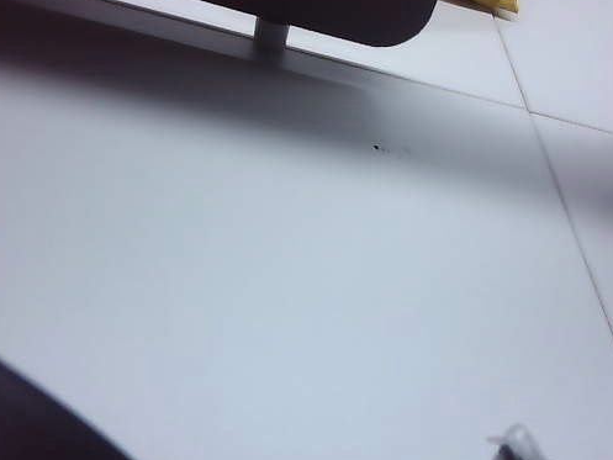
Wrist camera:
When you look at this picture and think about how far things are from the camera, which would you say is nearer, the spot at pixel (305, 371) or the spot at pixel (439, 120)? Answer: the spot at pixel (305, 371)
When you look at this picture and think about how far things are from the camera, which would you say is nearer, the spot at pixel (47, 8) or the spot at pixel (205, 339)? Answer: the spot at pixel (205, 339)
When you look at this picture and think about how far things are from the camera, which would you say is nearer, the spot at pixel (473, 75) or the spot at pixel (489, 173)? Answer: the spot at pixel (489, 173)
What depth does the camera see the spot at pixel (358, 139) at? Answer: 34.9 cm
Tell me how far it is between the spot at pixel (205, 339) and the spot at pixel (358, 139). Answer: 17.6 cm
